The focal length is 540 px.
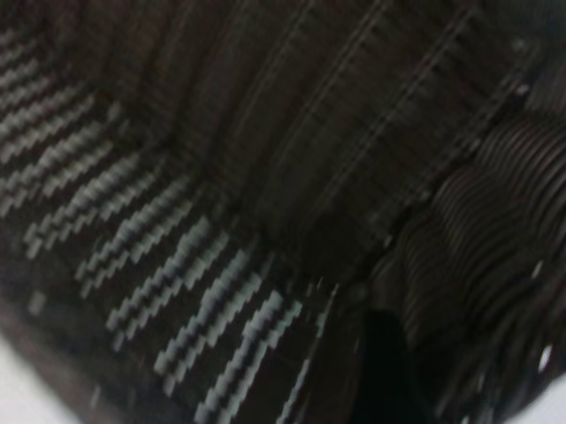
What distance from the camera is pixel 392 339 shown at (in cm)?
10.9
